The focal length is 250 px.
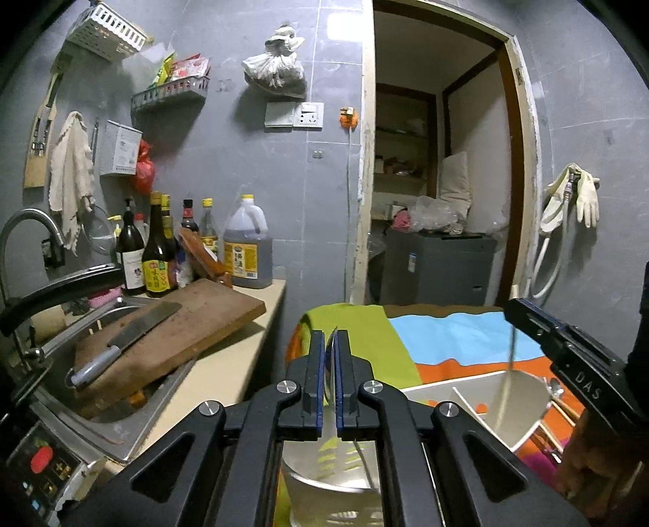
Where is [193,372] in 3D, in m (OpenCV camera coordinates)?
(-0.189, 0.141, 0.299)

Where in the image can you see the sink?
(122,426)

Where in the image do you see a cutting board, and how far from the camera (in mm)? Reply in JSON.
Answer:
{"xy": [183, 328], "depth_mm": 354}

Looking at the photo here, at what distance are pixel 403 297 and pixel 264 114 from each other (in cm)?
111.8

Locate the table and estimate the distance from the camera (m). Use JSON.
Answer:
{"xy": [227, 365], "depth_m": 0.329}

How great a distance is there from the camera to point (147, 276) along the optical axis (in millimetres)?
510

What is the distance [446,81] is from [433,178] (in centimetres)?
89.0

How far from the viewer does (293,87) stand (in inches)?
21.82

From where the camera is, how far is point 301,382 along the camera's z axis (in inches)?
3.33

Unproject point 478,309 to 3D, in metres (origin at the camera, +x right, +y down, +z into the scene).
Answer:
(0.369, 0.086, 0.516)

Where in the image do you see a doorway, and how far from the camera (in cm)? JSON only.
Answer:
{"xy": [438, 162], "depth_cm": 176.8}

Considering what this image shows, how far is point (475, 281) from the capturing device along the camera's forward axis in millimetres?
1192

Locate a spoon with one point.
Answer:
(334,365)

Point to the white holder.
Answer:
[325,487]

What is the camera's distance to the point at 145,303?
18.72 inches

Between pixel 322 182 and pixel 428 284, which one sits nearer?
pixel 322 182

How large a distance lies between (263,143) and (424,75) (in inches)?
72.90

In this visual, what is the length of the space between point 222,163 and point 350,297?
22.64 inches

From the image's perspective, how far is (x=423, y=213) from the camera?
1251 mm

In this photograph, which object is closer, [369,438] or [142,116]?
[369,438]

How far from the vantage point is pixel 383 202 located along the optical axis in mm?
1975

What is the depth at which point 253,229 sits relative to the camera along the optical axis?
2.089 feet

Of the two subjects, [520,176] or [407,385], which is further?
[520,176]
